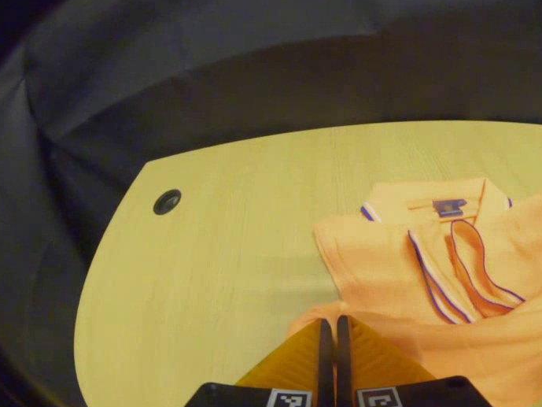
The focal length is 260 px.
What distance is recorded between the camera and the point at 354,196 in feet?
0.972

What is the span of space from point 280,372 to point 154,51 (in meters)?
0.530

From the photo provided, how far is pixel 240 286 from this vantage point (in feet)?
0.817

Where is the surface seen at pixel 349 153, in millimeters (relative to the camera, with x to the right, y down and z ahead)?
(116, -86, 359)

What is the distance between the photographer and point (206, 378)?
18.3 centimetres

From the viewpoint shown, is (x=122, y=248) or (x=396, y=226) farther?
(x=122, y=248)

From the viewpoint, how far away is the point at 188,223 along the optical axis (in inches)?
13.56

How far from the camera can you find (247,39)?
31.6 cm

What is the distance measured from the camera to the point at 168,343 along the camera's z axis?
0.721 ft

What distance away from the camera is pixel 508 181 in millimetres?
232

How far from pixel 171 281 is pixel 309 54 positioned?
0.404 meters

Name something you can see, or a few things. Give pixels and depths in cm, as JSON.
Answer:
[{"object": "pale wooden table", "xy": [221, 235], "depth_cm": 31.0}]

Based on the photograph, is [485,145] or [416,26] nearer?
[416,26]

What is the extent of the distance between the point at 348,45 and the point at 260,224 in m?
0.322

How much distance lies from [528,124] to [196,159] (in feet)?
2.321

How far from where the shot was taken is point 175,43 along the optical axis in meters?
0.336

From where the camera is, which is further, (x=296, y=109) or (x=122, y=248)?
(x=296, y=109)

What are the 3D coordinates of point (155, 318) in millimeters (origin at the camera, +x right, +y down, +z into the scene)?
(-146, 147, 247)
